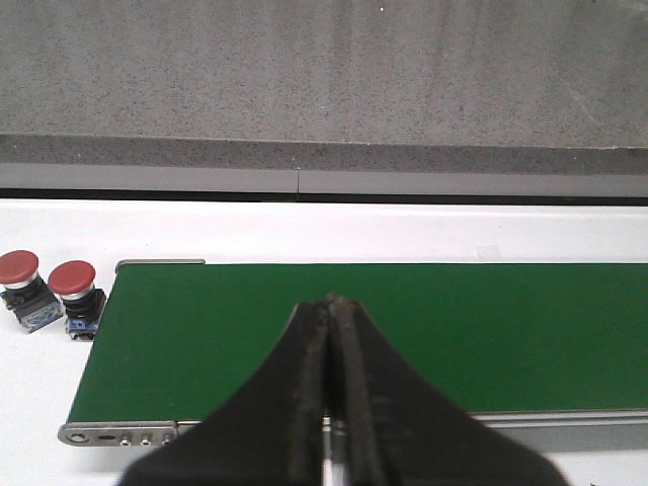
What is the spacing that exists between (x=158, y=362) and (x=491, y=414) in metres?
0.251

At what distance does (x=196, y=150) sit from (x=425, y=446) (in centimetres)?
54.3

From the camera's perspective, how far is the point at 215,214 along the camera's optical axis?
60.7 centimetres

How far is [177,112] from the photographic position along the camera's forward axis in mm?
596

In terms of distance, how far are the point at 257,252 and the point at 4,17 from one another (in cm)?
58.2

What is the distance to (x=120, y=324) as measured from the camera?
1.326 ft

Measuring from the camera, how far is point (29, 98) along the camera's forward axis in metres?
0.600

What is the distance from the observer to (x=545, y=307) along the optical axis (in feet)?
1.441

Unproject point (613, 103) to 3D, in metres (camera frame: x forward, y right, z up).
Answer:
(0.669, 0.385, 0.156)

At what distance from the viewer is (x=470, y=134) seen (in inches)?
23.53

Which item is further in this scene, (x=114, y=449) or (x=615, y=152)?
(x=615, y=152)

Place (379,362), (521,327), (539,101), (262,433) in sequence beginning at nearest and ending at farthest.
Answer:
(262,433)
(379,362)
(521,327)
(539,101)

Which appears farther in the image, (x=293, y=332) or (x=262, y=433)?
(x=293, y=332)

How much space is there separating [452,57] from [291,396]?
2.474 feet

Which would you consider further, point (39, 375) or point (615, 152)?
point (615, 152)

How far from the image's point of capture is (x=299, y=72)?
2.262 feet

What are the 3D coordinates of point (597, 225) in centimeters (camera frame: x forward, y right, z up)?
(62.5, 34.1, -0.6)

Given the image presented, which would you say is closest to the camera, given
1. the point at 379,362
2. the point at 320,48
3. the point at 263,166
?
the point at 379,362

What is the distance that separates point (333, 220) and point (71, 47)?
45.1 centimetres

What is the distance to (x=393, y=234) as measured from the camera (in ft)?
1.961

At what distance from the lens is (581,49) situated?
798mm

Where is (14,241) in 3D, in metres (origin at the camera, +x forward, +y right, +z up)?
(0.555, -0.344, -0.023)

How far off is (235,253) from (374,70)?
337 mm
